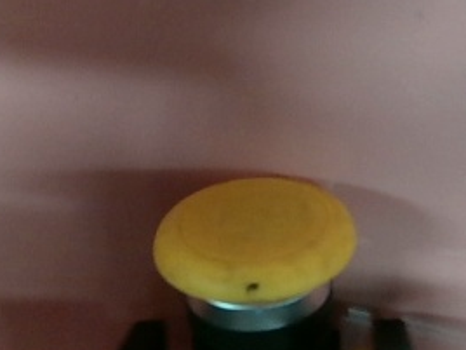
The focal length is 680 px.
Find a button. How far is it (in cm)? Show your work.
Location: (256, 248)
Opposite edges: (153, 241), (357, 241)
Apparent span = 357 - 153 = 204 px
True span ≈ 3.9 cm
Distance from the camera = focal length × true span / apparent span = 680 × 3.9 / 204 = 13.0 cm
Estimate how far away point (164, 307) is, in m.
0.161
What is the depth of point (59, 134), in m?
0.148
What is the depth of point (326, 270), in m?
0.126
